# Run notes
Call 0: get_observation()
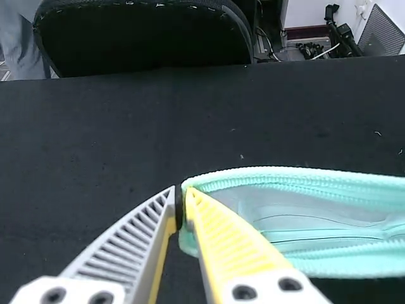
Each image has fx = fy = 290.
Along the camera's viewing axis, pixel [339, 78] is 39.1 cm out.
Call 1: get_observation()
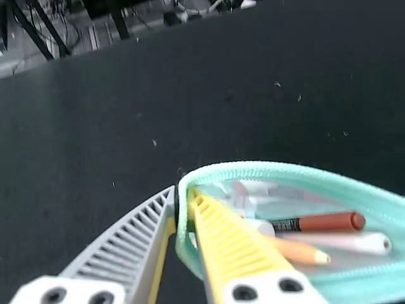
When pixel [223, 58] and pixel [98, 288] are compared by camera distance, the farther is pixel [223, 58].
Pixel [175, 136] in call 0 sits 36.2 cm from the camera.
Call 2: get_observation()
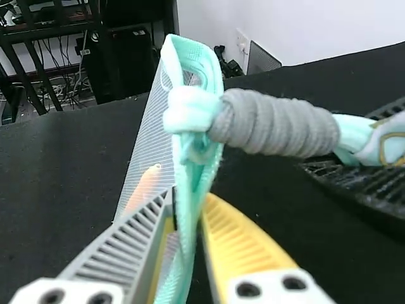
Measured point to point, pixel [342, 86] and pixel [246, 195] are 27.6 cm apart.
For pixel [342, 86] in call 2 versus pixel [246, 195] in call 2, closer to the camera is pixel [246, 195] in call 2.
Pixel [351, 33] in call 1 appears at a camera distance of 31.7 cm.
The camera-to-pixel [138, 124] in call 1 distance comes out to 30.8 cm.
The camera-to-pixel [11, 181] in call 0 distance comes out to 34.9 cm.
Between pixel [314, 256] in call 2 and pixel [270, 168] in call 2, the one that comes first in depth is pixel [314, 256] in call 2.
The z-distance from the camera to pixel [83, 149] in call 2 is 39.6 cm.
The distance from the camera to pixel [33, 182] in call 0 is 34.4 cm.
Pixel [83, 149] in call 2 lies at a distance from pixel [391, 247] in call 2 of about 37.5 cm.
